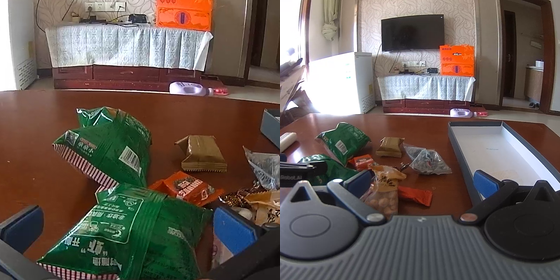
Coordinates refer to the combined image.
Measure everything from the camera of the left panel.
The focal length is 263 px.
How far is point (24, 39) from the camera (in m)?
2.072
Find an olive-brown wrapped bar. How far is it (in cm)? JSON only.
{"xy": [202, 153], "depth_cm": 37.4}
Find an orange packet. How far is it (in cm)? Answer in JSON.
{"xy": [186, 188], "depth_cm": 30.7}
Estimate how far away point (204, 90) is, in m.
2.026
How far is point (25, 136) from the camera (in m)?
0.477
